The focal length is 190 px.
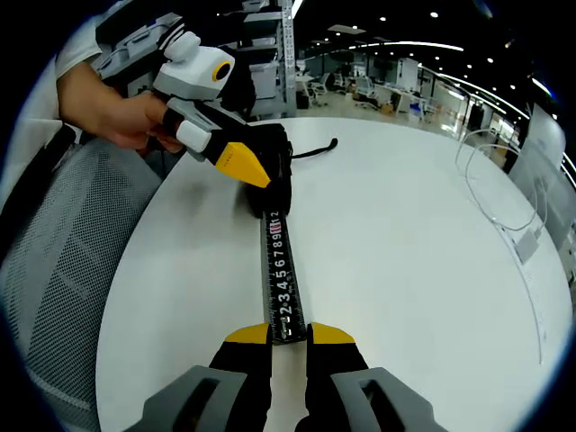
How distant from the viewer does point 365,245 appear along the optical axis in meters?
0.17

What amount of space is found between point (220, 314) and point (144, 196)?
0.850ft

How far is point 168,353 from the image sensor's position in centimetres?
10.6

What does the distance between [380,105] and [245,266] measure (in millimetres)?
4649

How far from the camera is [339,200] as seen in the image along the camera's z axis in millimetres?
218

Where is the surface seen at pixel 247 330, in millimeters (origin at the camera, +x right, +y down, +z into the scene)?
(-23, 53, 89)

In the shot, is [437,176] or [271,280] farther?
[437,176]

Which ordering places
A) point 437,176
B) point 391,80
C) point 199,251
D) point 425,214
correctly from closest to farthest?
point 199,251 < point 425,214 < point 437,176 < point 391,80

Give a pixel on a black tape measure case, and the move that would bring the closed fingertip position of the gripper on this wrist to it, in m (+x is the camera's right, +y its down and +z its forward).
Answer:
[272, 174], offset (-0.021, -0.114, 0.049)

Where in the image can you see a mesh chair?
(63,271)

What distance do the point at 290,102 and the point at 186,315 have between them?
0.98m

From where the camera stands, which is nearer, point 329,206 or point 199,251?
point 199,251

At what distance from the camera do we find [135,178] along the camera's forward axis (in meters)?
0.24

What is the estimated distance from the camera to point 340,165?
0.27 m

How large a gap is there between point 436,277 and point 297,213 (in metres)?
0.16

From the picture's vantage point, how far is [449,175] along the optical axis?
272mm

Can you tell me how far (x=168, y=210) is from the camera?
0.22 m

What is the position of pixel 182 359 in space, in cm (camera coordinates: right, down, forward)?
(-8.4, 10.1, 10.4)

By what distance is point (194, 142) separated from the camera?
0.14m
